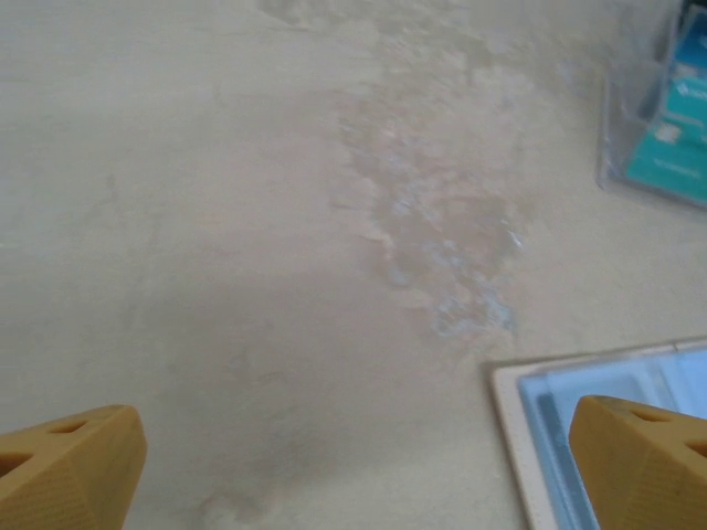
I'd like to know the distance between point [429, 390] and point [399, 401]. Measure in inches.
approx 0.6 in
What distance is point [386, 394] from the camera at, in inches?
Looks like 7.4 in.
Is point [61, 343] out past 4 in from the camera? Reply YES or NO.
YES
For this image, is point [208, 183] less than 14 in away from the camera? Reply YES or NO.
YES
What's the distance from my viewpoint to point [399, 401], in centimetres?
It's roughly 18.8 cm from the lens.
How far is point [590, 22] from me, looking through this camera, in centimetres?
Looks like 31.4 cm.
